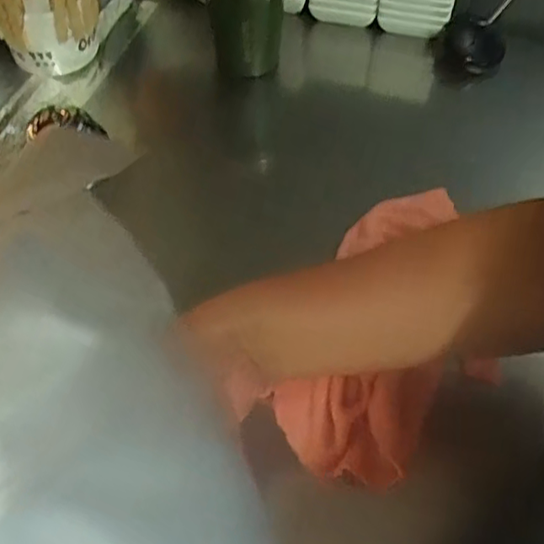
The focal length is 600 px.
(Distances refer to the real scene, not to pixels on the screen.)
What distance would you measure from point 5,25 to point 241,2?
23.6 cm

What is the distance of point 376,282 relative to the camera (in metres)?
0.339

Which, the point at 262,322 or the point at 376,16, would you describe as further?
the point at 376,16

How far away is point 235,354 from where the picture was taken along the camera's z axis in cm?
32.3

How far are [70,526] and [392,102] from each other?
68.4 centimetres

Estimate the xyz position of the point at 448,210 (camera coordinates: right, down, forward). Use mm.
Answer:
(153, -53, 522)

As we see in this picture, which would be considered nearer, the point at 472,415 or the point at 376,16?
the point at 472,415

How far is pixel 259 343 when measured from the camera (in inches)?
12.84

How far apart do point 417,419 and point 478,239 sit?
0.463ft

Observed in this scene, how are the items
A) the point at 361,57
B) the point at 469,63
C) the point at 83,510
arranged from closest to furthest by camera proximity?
the point at 83,510, the point at 469,63, the point at 361,57

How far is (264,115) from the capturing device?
0.722 metres

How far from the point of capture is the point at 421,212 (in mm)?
516

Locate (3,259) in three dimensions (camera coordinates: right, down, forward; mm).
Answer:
(-68, -3, 153)

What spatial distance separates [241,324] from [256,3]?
0.381 meters

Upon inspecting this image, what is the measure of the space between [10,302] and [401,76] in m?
0.645

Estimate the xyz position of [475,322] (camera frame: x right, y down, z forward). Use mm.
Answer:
(112, 28, 336)

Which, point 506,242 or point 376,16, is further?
point 376,16

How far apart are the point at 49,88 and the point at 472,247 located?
1.602ft

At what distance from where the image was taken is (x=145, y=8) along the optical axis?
28.27 inches

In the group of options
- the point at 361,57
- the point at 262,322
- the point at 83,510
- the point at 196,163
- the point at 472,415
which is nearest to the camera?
the point at 83,510

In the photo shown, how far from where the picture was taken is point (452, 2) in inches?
24.76

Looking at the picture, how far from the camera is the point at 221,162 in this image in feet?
2.618

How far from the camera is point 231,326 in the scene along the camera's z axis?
318 mm
